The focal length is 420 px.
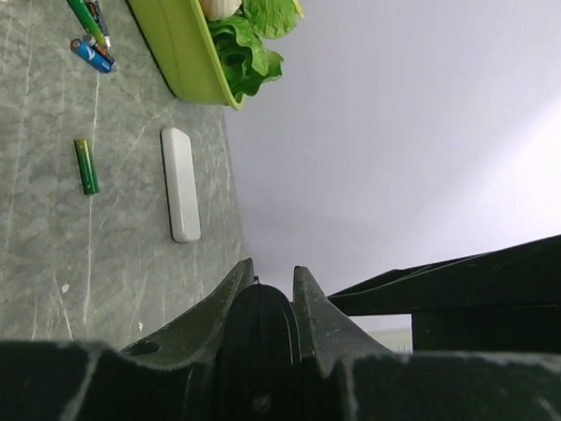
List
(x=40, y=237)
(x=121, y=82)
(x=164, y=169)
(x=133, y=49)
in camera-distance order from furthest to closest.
(x=164, y=169) > (x=133, y=49) > (x=121, y=82) > (x=40, y=237)

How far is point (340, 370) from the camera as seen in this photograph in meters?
0.034

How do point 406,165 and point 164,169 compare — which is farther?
point 406,165

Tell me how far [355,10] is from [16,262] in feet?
2.314

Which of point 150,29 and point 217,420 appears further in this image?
point 150,29

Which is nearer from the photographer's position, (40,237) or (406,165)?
(40,237)

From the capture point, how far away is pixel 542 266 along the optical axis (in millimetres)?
132

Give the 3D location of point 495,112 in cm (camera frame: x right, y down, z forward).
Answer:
(38.9, -17.7, 74.7)

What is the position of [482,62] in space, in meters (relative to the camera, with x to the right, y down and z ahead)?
(0.361, -0.264, 0.739)

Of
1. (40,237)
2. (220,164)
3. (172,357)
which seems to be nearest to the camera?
(172,357)

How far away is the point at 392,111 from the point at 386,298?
26.45 inches

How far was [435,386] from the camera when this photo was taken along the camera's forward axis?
0.032 m

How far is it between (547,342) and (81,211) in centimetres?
31.2

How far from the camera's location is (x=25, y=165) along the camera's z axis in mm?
275

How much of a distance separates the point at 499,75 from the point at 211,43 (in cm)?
54.8

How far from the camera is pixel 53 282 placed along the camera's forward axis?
28.5 cm

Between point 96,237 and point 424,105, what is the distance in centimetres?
62.8

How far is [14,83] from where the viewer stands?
0.276 metres

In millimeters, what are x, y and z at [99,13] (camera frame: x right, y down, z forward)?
(-160, -175, 377)

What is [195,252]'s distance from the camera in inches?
21.43

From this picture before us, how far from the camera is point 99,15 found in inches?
14.84

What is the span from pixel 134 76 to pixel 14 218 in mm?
236

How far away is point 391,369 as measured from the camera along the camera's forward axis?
3.3 cm
